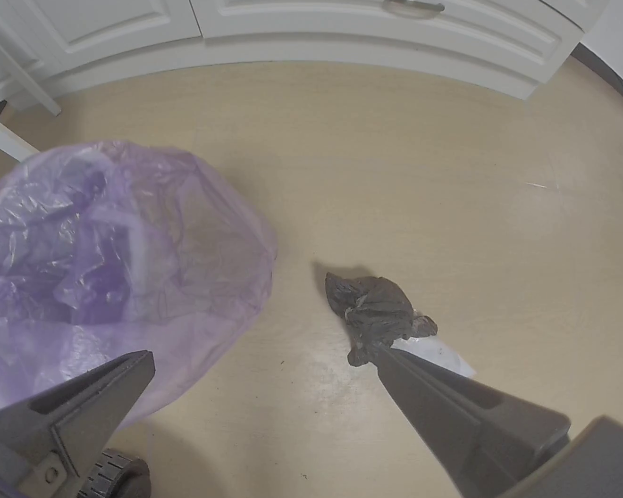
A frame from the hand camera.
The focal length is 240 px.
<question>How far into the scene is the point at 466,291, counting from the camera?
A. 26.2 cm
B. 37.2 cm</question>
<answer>B</answer>
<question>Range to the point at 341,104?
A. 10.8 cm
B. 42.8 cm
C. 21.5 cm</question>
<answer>B</answer>
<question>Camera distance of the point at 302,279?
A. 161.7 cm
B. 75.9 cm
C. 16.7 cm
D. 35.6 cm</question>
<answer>D</answer>
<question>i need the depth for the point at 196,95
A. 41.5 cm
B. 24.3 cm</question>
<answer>A</answer>
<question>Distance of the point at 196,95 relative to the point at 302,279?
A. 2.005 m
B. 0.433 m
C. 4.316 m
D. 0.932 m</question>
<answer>B</answer>
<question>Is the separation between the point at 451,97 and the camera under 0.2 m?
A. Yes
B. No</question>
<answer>B</answer>
